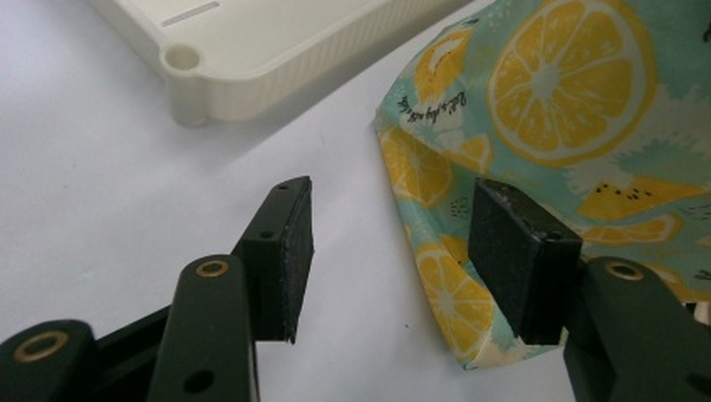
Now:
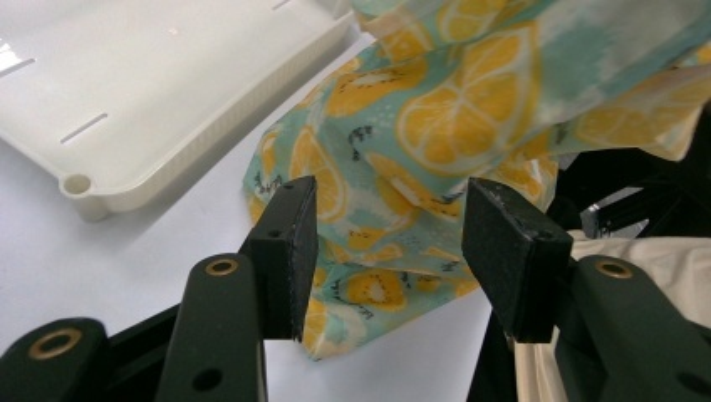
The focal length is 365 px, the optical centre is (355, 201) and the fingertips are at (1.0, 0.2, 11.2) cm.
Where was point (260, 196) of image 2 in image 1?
[407, 126]
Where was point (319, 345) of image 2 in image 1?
[482, 348]
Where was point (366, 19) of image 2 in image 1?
out of view
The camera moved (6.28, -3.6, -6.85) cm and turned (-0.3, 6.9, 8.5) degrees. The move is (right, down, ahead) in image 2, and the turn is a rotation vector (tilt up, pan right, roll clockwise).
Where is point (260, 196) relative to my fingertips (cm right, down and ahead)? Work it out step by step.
In image 1: (407, 126)
Lens distortion: small
Corrected for the turn = (407, 126) rotated by (0.3, -6.9, -8.5) degrees = (351, 121)
Parallax in x = 351 - 260 = 91 px
Pixels from centre = 351 - 355 = -4 px
Depth = (focal length · move right - pixels from centre · move ahead) / parallax = (365 · 6.28 - (-4) · (-6.85)) / 91 = (2292.2 - 27.4) / 91 = 2264.8 / 91 = 24.9 cm
Right of the camera = (x - centre x) · depth / focal length = (260 - 355) · 24.9 / 365 = -6.5 cm
Down from the camera = (y - centre y) · depth / focal length = (196 - 201) · 24.9 / 365 = -0.3 cm
Offset = (right, down, depth) - fingertips = (-6.5, -0.3, 24.9) - (1.0, 0.2, 11.2) = (-7.5, -0.5, 13.7) cm
Between the fingers? no
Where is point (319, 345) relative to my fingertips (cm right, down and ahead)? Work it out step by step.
In image 1: (482, 348)
Lens distortion: small
Corrected for the turn = (482, 348) rotated by (0.3, -6.9, -8.5) degrees = (454, 324)
Parallax in x = 454 - 319 = 135 px
Pixels from centre = 454 - 355 = 99 px
Depth = (focal length · move right - pixels from centre · move ahead) / parallax = (365 · 6.28 - 99 · (-6.85)) / 135 = (2292.2 - (-678.15)) / 135 = 2970.35 / 135 = 22.0 cm
Right of the camera = (x - centre x) · depth / focal length = (319 - 355) · 22.0 / 365 = -2.2 cm
Down from the camera = (y - centre y) · depth / focal length = (345 - 201) · 22.0 / 365 = 8.7 cm
Offset = (right, down, depth) - fingertips = (-2.2, 8.7, 22.0) - (1.0, 0.2, 11.2) = (-3.2, 8.5, 10.8) cm
Between the fingers? no
